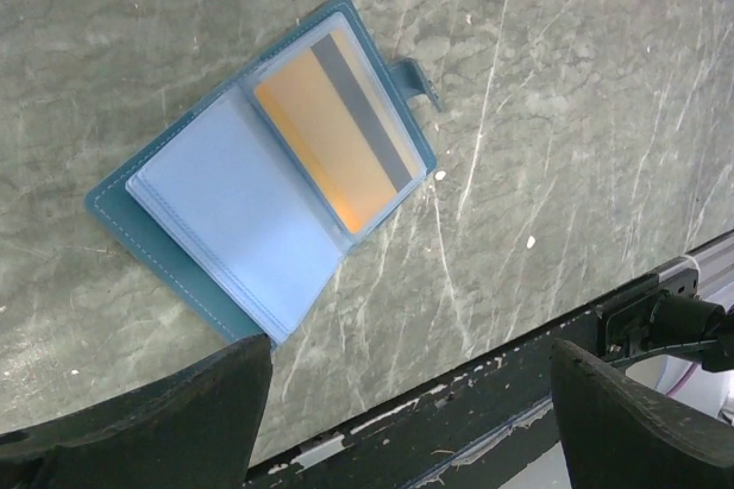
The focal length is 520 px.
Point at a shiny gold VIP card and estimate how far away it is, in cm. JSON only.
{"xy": [324, 100], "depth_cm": 24.4}
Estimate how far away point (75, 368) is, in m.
0.210
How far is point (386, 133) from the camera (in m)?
0.271
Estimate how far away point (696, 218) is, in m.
0.587
